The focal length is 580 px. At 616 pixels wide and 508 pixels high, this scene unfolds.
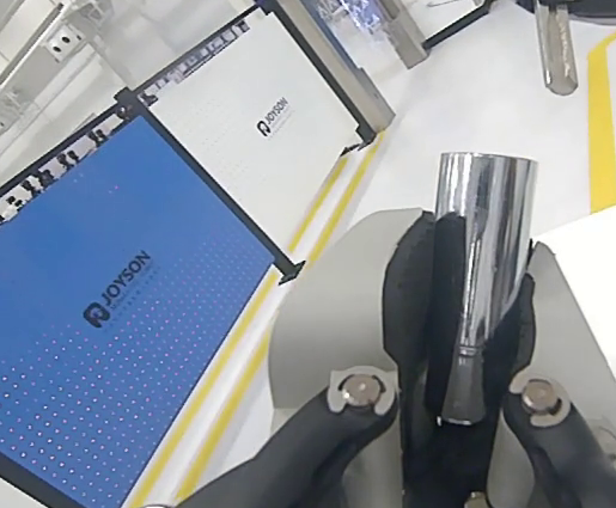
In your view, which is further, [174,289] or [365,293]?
[174,289]

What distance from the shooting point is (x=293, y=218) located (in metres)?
3.403

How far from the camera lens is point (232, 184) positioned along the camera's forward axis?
3.128 metres

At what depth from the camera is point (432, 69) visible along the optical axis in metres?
4.647

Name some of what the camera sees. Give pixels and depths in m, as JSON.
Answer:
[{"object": "key", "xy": [554, 46], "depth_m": 0.115}, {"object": "lock", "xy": [485, 242], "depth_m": 0.097}]

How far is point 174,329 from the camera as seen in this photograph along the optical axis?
257.4 centimetres

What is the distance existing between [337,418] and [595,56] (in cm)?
312.1

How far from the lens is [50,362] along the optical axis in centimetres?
218.3

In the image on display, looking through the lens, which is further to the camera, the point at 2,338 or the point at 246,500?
the point at 2,338

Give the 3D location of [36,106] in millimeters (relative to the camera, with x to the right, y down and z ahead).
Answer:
(-2595, -1420, 6024)

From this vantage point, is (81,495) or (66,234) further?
(66,234)

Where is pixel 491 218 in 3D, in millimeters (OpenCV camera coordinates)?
(32, -6, 97)

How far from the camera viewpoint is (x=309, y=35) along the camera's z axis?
398.1 cm

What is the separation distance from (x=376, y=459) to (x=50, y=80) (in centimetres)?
668.3

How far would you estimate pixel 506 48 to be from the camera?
3.751 m

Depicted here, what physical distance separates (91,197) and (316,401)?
8.461ft

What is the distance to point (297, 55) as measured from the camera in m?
3.873

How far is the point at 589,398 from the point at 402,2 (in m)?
5.671
